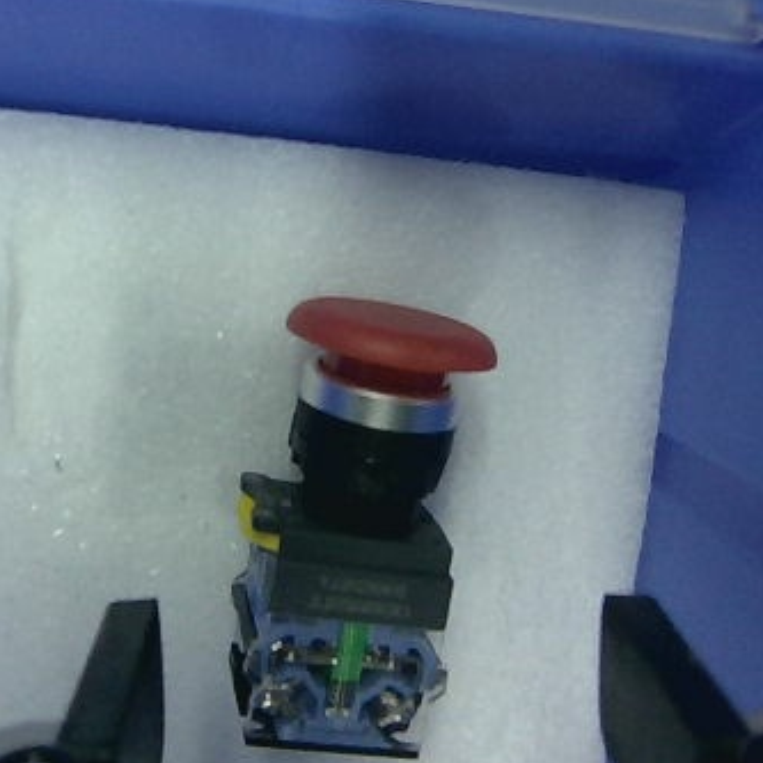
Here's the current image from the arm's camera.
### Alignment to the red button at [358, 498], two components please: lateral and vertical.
left 1 mm / up 13 mm

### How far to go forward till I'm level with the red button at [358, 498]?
about 33 mm

